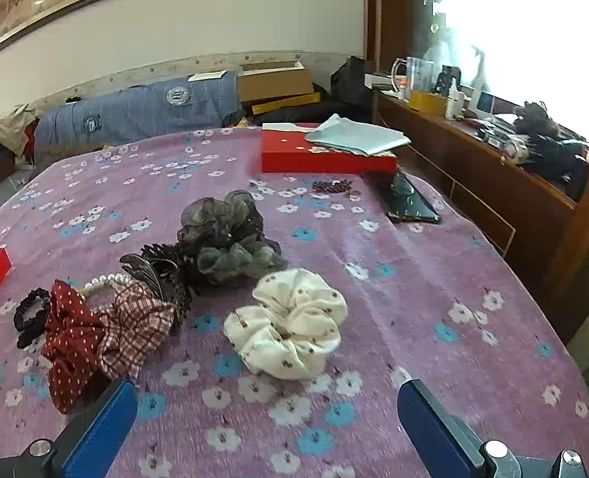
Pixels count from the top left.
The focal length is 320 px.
Which lies at a shorter distance from the camera: the spot at pixel (x=538, y=264) or the spot at pixel (x=239, y=67)? Answer in a sentence.
The spot at pixel (x=538, y=264) is in front.
Straight-line distance, the spot at pixel (x=349, y=424) to the spot at pixel (x=83, y=287)? Tell me briefly.
About 287mm.
how far between the spot at pixel (x=538, y=264) and the spot at pixel (x=325, y=78)
Tell me briefly.
Around 1684mm.
Please tell me the depth of the spot at pixel (x=113, y=315) as seen from the camera. Tell me briefly.
Around 214mm.
So how far is the spot at pixel (x=239, y=67) from the spot at pixel (x=113, y=315)? Answer in a sentence.
I get 1820mm.
Let me know the depth of the spot at pixel (x=16, y=218). Tell me briefly.
About 427mm from the camera.
depth from camera for the spot at pixel (x=325, y=78)
Answer in a sentence.
I'd say 1745mm.
The spot at pixel (x=83, y=287) is how far from the camera? Tell me briefly.
Close to 274mm.
